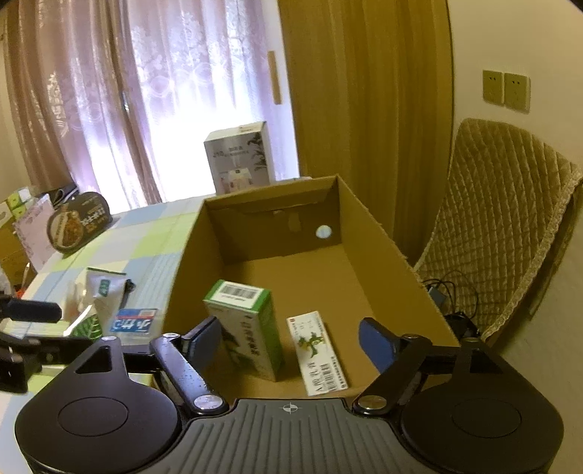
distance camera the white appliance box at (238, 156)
58.4 centimeters
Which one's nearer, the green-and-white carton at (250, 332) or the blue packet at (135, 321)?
the green-and-white carton
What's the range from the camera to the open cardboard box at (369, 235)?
31.9 centimeters
